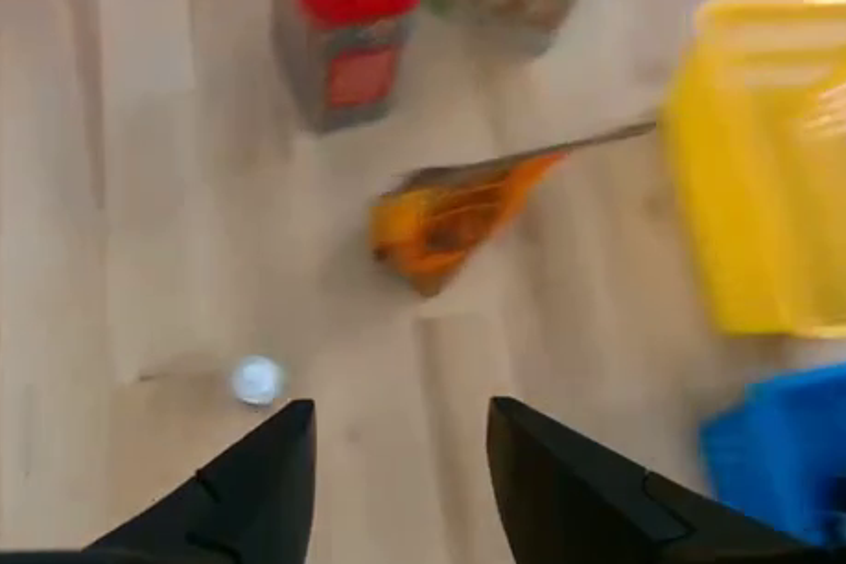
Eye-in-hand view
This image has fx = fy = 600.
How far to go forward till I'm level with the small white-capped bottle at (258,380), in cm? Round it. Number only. 12
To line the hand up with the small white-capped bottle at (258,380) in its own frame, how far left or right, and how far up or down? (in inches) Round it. left 2, then down 2
